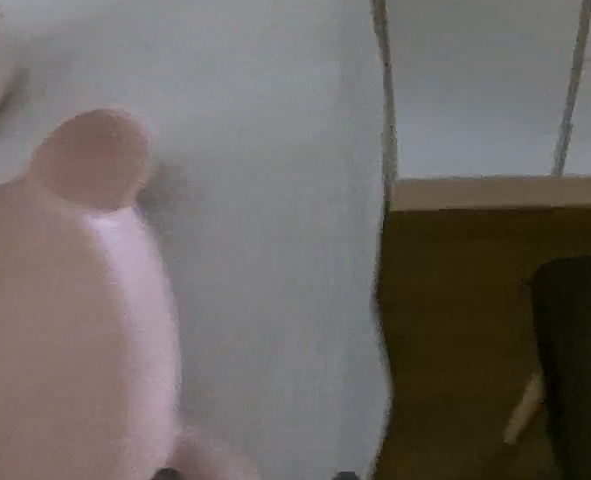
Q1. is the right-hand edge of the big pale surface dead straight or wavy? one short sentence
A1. The edge is wavy.

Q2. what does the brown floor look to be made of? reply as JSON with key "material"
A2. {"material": "wood"}

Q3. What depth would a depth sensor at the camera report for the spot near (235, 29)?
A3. Approx. 14.8 in

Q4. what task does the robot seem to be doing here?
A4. unclear, maybe handling the pink item

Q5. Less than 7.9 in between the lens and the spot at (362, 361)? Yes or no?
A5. No

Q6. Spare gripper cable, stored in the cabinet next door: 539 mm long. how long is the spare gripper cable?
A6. 539 mm

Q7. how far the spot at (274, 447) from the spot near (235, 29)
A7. Approx. 10.0 in

